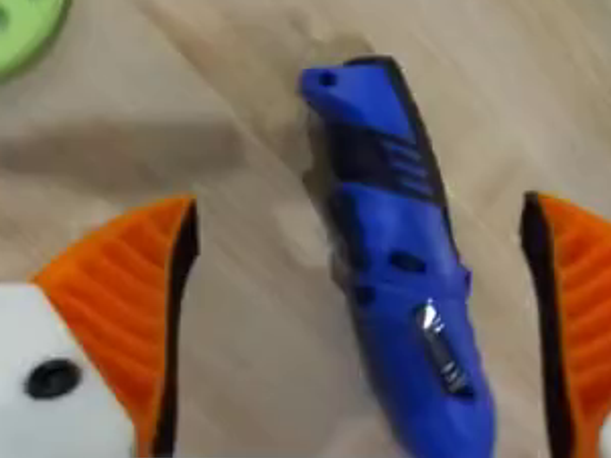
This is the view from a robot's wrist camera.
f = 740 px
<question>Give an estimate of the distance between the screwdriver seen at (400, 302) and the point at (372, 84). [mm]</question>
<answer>93</answer>
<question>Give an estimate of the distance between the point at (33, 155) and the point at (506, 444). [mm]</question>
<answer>269</answer>
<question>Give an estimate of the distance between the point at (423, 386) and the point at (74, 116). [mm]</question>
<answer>184</answer>
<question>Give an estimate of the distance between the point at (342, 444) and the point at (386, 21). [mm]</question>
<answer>201</answer>
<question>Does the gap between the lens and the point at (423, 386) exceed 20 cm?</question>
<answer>Yes.</answer>
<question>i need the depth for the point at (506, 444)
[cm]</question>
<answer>38.8</answer>
